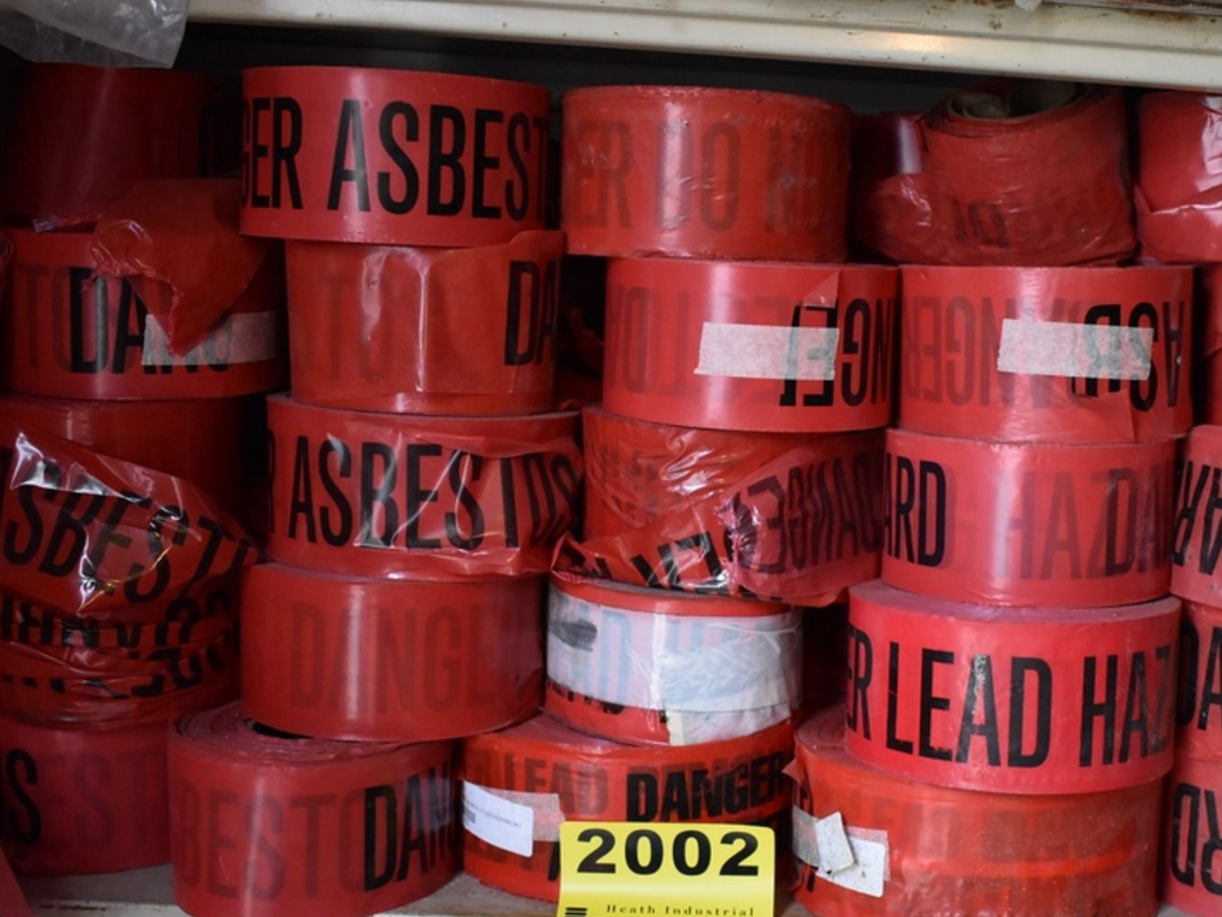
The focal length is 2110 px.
Q: Compute the real length of the white paper label on tape near (1075, 350). (Unit: inches) Digits only.
A: 2.5
